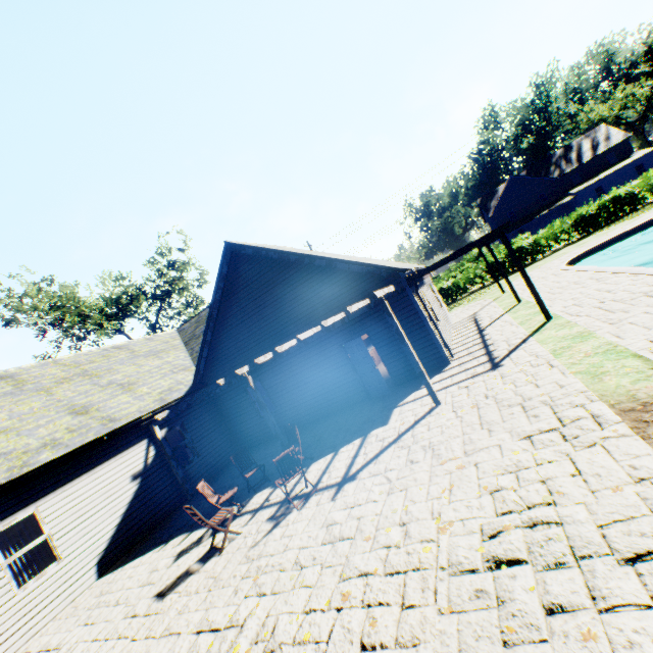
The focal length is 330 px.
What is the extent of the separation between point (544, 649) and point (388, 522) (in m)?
2.50

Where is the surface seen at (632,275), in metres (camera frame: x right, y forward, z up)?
(9.10, 9.72, 1.50)

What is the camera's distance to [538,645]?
2508 millimetres

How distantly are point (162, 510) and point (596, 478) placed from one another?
12120mm

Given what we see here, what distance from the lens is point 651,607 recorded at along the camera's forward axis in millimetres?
2373

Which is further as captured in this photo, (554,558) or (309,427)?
(309,427)

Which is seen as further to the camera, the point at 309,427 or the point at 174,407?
the point at 309,427

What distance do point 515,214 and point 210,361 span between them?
59639mm

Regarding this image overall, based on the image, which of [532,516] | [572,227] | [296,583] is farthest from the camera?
[572,227]

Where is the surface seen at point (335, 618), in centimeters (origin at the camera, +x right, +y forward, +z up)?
(10, 370, -332)

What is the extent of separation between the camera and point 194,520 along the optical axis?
30.6 feet

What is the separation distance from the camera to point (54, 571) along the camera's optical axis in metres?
8.25

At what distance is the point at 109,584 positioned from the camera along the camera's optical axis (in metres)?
8.12

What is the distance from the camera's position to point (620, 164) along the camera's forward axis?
4716 centimetres

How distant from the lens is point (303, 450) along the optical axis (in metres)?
10.2

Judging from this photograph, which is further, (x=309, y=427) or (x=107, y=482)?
(x=309, y=427)

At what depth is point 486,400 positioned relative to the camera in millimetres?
6930

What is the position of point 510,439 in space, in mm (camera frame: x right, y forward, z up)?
(2924, 5184, -1790)

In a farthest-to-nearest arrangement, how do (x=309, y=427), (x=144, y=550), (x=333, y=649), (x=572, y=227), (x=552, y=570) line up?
(x=572, y=227)
(x=309, y=427)
(x=144, y=550)
(x=333, y=649)
(x=552, y=570)

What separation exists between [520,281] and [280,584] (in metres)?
20.4

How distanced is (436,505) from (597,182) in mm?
61722

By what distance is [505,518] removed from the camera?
3783 mm

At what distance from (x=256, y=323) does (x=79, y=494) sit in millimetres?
7599
